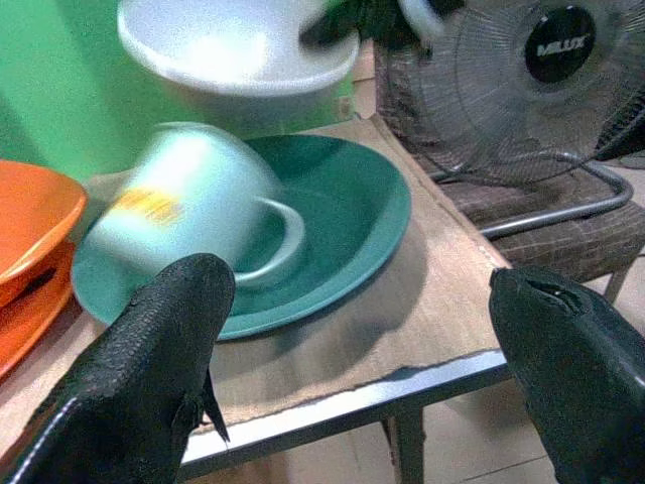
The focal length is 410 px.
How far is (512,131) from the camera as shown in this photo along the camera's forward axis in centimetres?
64.6

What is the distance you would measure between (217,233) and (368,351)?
0.337 feet

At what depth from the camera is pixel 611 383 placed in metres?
0.062

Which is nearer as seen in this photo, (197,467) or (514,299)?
(514,299)

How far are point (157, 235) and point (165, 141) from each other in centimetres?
6.4

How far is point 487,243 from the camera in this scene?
0.273 metres

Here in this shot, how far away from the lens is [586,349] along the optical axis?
0.067 meters

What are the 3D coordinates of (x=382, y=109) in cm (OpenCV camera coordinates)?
(9.6, -22.1, 68.8)

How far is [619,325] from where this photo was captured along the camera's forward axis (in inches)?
2.71

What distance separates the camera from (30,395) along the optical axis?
225 millimetres

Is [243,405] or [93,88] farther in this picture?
[93,88]

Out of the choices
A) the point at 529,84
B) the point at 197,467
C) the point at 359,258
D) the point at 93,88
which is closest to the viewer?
the point at 197,467

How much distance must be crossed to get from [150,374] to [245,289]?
0.656ft

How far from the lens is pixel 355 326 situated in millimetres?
236

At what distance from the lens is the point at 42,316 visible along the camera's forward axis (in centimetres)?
25.1

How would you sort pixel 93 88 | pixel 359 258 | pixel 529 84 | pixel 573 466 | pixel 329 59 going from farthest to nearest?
pixel 529 84 → pixel 93 88 → pixel 329 59 → pixel 359 258 → pixel 573 466

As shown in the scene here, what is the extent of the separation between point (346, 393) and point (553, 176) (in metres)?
0.676

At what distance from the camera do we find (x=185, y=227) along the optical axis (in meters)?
0.208

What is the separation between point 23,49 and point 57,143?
0.271ft

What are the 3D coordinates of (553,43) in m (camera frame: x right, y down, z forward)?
(0.310, -0.269, 0.556)

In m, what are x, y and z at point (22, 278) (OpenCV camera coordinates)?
(-0.189, 0.023, 0.258)

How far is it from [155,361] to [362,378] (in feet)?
0.538
